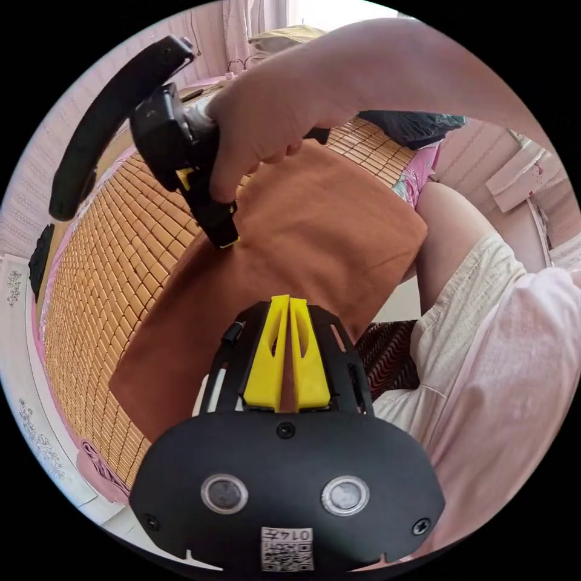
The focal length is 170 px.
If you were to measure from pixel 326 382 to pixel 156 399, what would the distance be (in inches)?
12.36

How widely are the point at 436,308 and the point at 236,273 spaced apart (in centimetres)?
33.0

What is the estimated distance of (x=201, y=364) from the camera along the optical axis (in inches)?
8.63

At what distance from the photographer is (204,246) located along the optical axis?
9.32 inches

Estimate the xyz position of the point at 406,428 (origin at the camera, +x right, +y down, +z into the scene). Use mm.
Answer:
(156, 181, 161)

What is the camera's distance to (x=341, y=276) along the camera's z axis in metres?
0.249

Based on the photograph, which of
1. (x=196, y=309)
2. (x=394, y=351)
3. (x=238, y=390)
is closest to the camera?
(x=238, y=390)

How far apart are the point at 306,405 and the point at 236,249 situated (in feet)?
0.789

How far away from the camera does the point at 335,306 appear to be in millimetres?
243

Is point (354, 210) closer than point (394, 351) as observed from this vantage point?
Yes

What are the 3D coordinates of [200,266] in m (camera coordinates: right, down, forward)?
(-0.143, -0.046, 0.237)

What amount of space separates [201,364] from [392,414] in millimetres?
307

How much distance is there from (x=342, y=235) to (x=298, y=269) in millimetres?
93

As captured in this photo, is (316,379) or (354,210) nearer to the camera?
(316,379)

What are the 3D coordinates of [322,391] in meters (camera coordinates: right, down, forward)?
(0.012, 0.039, 0.064)

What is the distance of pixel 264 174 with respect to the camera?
27.0 centimetres

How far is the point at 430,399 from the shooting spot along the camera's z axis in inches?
6.27

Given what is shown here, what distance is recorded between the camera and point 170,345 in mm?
221

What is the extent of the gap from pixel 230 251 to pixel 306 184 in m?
0.180

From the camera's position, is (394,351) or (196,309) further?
(394,351)

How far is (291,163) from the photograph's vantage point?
0.917 ft

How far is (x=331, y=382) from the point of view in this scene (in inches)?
2.66

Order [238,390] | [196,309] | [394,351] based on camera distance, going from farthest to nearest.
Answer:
1. [394,351]
2. [196,309]
3. [238,390]
